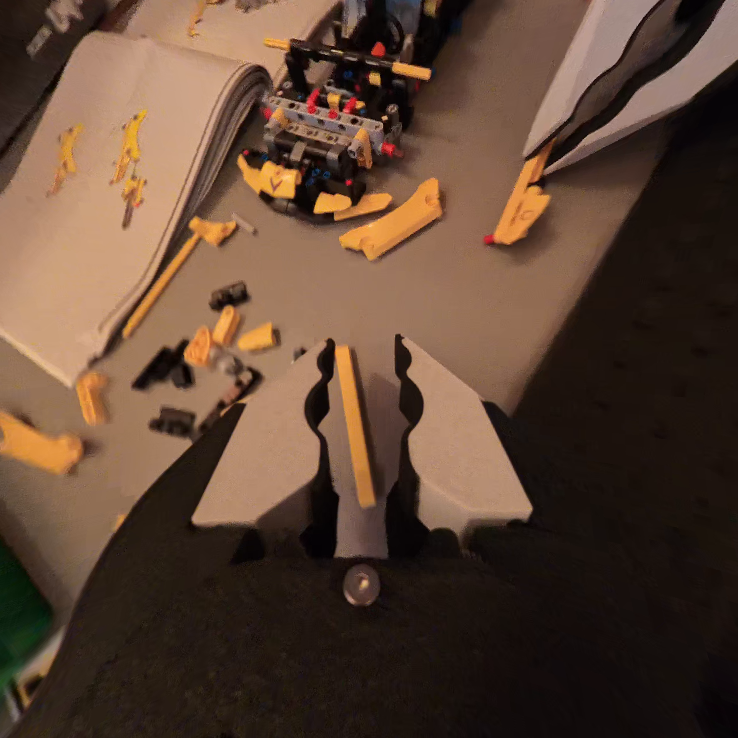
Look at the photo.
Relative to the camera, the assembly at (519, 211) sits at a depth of 17.4 centimeters.
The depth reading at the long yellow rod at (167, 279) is 21.9 centimeters.
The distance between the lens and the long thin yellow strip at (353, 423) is 16.7 centimeters.
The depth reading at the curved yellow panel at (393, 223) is 19.0 centimeters.
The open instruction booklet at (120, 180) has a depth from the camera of 24.4 centimeters.
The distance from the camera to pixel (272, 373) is 19.1 centimeters.
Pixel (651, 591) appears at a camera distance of 11.9 centimeters.
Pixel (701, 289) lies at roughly 14.3 centimeters from the camera.
